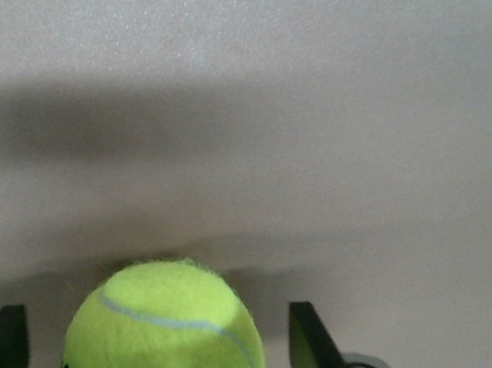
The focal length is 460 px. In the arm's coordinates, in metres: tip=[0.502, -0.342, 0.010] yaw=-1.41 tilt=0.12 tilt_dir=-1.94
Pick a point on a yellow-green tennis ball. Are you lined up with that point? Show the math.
Yellow-green tennis ball: pixel (164, 356)
Spot straight below the gripper: (159, 318)
Offset right in the image ≈ 0.000 m
Offset up in the image ≈ 0.008 m (as if seen from straight overhead; perspective puts the point's pixel below the landing spot)
Image right, in the arm's axes = (cos(yaw), sin(yaw)) = (cos(-1.41), sin(-1.41)) = (0.160, -0.987)
Image up, in the arm's axes = (-sin(yaw), cos(yaw)) = (0.987, 0.160)
Move = offset right × image right + offset up × image up = 0.000 × (0.160, -0.987) + 0.008 × (0.987, 0.160) = (0.008, 0.001) m
Target = tip + move = (0.502, -0.342) + (0.008, 0.001) = (0.510, -0.341) m
Distance to move = √(0.008² + 0.001²) = 0.008 m
Lined up (within 0.02 m)? 0.008 < 0.02, so yes
